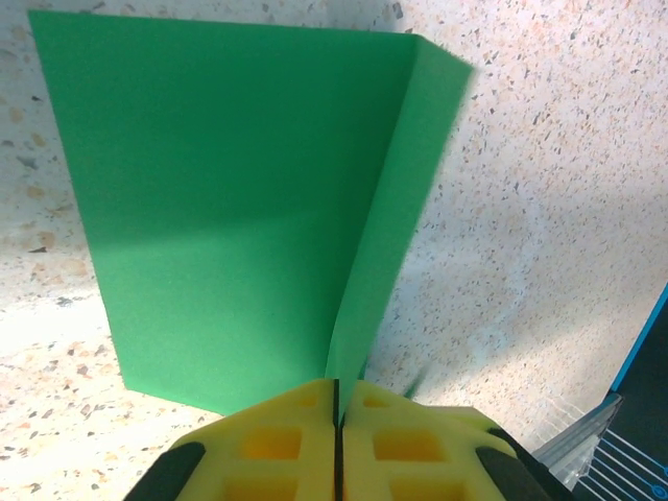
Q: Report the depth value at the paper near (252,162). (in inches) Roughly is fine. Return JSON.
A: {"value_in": 4}
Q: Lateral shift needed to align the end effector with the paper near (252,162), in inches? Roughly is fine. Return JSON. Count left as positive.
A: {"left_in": 1}
